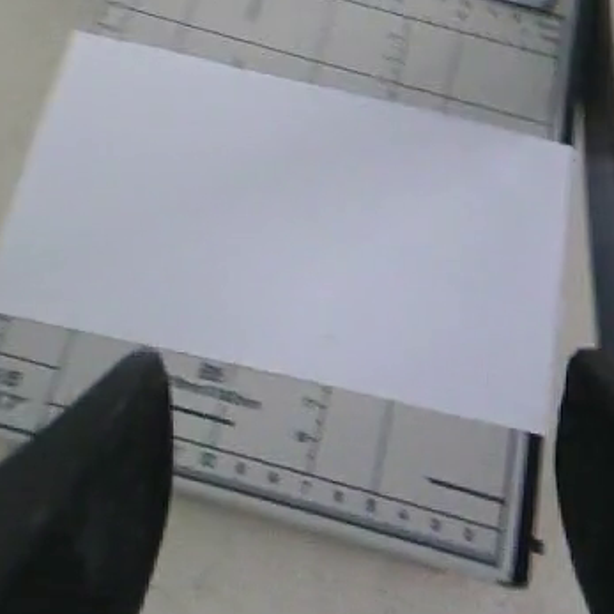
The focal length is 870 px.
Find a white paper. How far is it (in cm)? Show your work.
Position in the image: (216, 211)
Endpoints: (25, 169), (562, 289)
Apparent size = sqrt((562 - 25)^2 + (289 - 169)^2) = 550 px
Actual size ≈ 18.6 cm
Depth = focal length * actual size / apparent size = 870 * 18.6 / 550 = 29.4 cm
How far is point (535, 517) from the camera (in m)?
0.270
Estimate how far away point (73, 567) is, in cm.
8.1
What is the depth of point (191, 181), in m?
0.299
